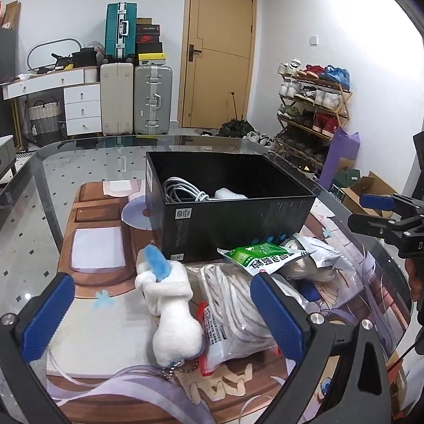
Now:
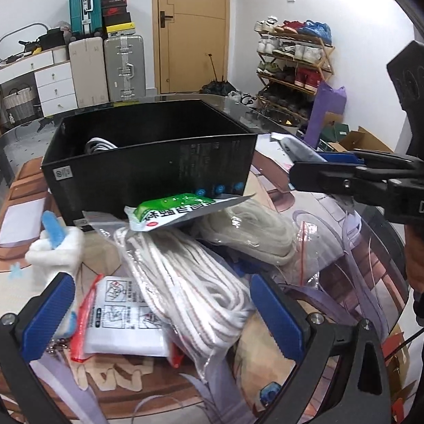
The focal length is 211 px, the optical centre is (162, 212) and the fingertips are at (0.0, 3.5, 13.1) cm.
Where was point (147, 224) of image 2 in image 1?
[259, 270]
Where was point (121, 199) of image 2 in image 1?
[211, 240]
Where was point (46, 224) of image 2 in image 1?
[150, 256]
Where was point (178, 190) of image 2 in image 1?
[255, 236]
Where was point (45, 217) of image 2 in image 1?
[150, 250]
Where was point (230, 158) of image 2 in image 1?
[296, 213]
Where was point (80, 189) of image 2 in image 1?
[189, 229]
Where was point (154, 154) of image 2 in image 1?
[253, 209]
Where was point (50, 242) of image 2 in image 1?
[155, 274]
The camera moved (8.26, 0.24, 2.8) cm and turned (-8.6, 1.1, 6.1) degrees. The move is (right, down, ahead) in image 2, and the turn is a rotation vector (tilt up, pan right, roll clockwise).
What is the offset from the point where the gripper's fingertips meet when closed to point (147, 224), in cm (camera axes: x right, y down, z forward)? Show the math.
In image 1: (259, 270)
Lens distortion: too large to triangulate
Depth ≈ 12.4 cm
Right of the camera = (x − centre x) × depth / focal length = (147 − 162) × 12.4 / 211 = -0.9 cm
Down from the camera = (y − centre y) × depth / focal length = (224 − 212) × 12.4 / 211 = 0.7 cm
Offset = (right, down, depth) − fingertips = (-0.9, 0.7, 12.4) − (0.0, 3.5, 13.1) = (-0.9, -2.8, -0.7) cm
Would the fingertips close on that exact spot? no
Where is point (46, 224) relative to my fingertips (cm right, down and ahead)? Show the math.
In image 1: (150, 256)
Lens distortion: too large to triangulate
Depth ≈ 14.7 cm
Right of the camera ≈ -9.1 cm
Down from the camera ≈ 0.9 cm
Offset = (right, down, depth) − fingertips = (-9.1, 0.9, 14.7) − (0.0, 3.5, 13.1) = (-9.1, -2.6, 1.6) cm
Would the fingertips close on that exact spot? no
